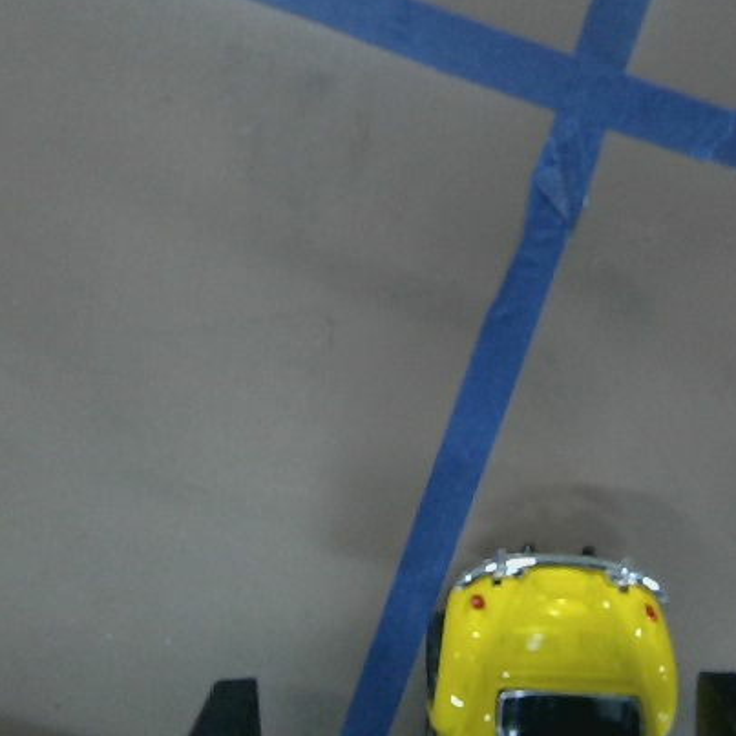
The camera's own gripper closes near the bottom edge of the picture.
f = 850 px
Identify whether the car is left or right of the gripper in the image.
The answer is right.
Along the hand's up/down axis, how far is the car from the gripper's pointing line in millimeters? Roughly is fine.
Approximately 12 mm up.
